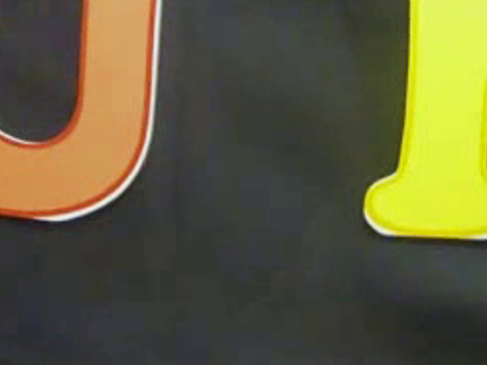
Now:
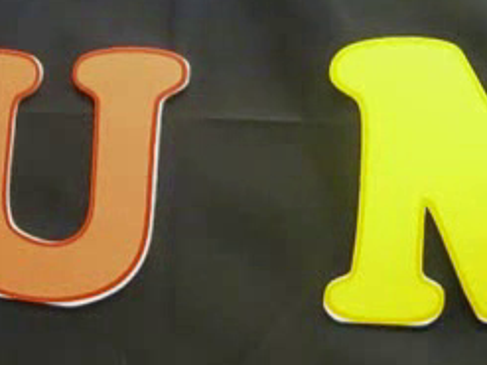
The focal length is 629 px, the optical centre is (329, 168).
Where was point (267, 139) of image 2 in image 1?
[292, 8]
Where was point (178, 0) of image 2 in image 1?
out of view
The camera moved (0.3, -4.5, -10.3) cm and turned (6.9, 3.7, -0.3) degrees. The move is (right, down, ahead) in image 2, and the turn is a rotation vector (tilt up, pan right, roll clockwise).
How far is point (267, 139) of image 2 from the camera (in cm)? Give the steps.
Match in image 1: (292, 8)
Lens distortion: too large to triangulate
Estimated depth ≈ 49.2 cm
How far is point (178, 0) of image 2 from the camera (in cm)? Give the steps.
Match in image 1: out of view, so can't triangulate
Estimated depth ≈ 48.5 cm
